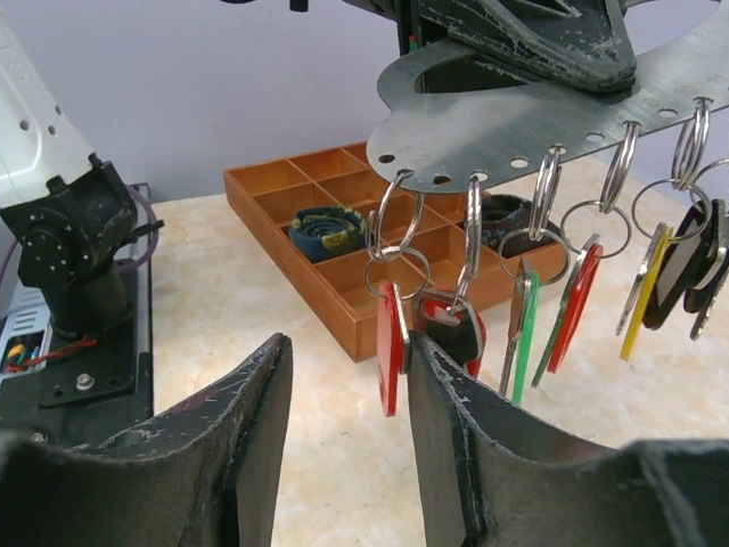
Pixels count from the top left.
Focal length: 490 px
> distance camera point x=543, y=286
Approximately 20.6 inches.
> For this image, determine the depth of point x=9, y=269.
About 20.9 inches.
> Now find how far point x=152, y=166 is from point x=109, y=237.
13.6 inches
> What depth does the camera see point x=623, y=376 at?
It's roughly 16.7 inches from the lens.
